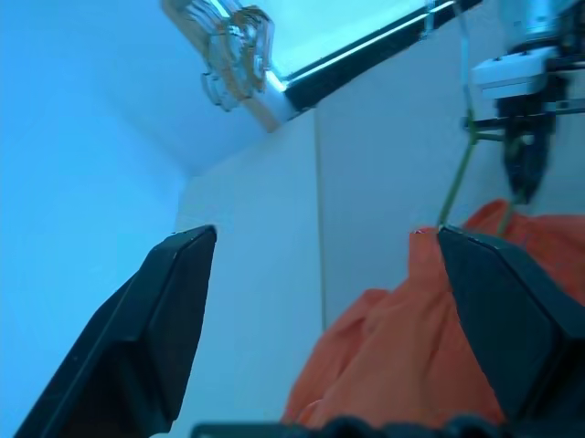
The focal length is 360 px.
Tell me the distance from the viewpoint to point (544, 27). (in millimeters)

~286 mm

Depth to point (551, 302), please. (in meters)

~0.066 m

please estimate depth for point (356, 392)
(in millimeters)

~290 mm

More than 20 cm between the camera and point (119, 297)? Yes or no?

No

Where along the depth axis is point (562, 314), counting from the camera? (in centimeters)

~6.3 cm

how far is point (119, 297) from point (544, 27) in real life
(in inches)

~14.3 in

